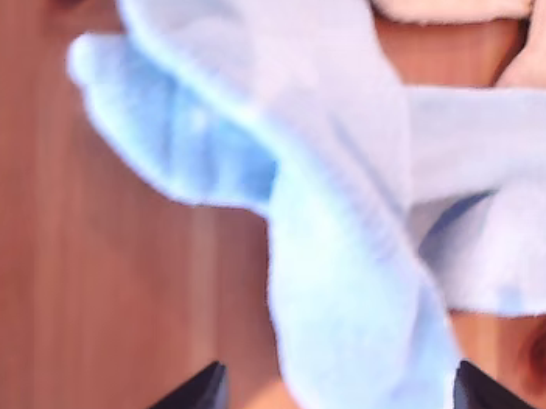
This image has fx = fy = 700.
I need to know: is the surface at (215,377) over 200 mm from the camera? No.
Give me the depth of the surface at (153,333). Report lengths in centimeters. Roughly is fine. 19
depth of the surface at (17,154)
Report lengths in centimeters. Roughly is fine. 19
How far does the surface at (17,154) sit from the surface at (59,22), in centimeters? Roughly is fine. 4
